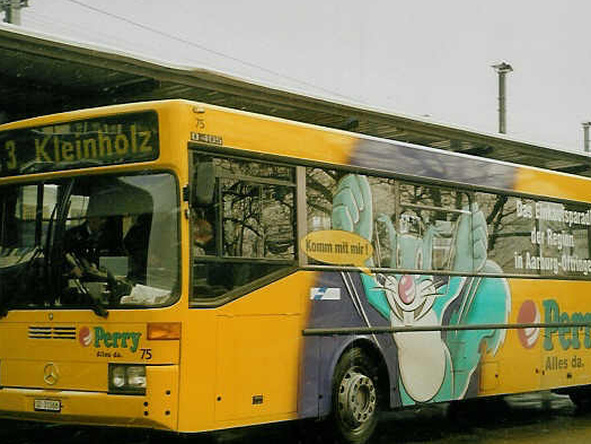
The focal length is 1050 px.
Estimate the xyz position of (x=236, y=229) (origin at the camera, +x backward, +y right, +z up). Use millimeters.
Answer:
(-9127, -516, -69)

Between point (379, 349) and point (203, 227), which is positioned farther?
point (379, 349)

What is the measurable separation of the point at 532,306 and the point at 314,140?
14.5 ft

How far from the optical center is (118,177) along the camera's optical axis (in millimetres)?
9018

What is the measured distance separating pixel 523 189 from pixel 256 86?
3602 millimetres

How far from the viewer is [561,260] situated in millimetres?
13702

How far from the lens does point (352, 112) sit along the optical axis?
14.5 meters

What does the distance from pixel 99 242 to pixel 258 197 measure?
147 centimetres

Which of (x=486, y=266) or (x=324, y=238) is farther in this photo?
(x=486, y=266)

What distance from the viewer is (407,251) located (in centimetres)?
1108

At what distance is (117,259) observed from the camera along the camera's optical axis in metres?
8.82

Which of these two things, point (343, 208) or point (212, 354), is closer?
point (212, 354)

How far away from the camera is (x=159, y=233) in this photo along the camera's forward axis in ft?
28.4

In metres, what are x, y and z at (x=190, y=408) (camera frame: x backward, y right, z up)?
(-8.52, -0.86, -1.51)

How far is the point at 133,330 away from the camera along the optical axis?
28.2ft

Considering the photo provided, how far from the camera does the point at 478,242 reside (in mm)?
12155

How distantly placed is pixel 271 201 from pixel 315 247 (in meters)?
0.73

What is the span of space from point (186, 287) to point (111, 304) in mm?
687

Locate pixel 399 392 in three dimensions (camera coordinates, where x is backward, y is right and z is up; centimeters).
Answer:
(-1085, 108, -177)

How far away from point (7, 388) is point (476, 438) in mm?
5205

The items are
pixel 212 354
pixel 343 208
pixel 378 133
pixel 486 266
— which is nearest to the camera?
pixel 212 354

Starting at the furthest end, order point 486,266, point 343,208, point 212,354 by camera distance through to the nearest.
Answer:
point 486,266 > point 343,208 > point 212,354

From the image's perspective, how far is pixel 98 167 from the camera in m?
9.12
